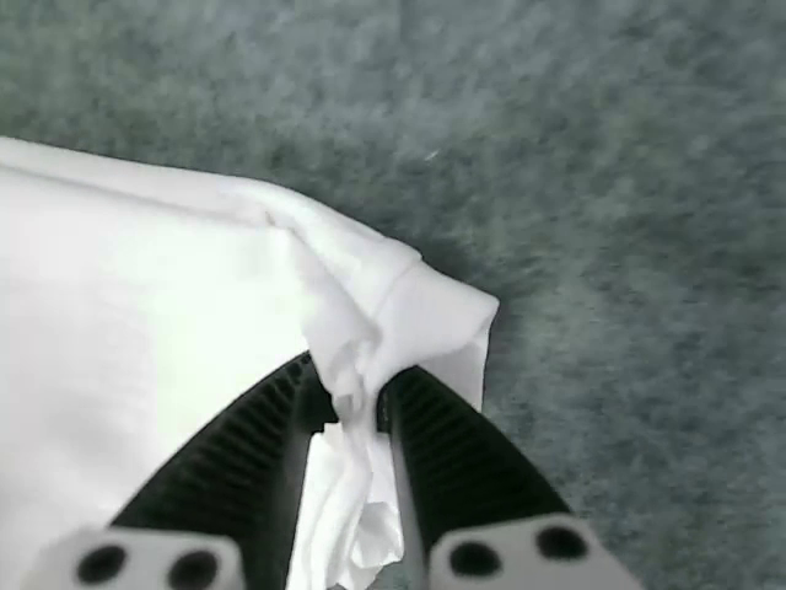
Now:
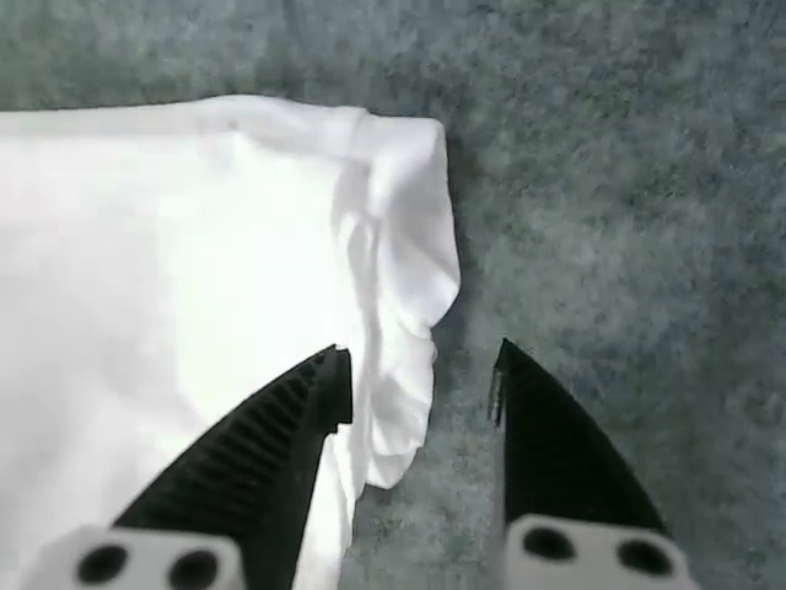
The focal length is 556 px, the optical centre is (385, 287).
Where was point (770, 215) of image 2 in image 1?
out of view
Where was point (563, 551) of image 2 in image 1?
on the gripper
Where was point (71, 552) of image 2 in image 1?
on the gripper
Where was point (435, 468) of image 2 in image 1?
hidden
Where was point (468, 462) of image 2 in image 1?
hidden
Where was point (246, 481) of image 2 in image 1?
on the gripper
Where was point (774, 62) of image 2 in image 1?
out of view
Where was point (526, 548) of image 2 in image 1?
on the gripper
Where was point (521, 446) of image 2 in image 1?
on the gripper
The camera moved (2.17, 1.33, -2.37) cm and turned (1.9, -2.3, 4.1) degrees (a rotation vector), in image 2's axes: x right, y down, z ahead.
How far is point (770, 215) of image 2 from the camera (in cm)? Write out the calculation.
Match in image 1: out of view, so can't triangulate
Estimated depth ≈ 15.1 cm
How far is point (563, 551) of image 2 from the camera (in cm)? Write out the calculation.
Match in image 1: it moves with the camera, so can't triangulate
Estimated depth ≈ 7.3 cm
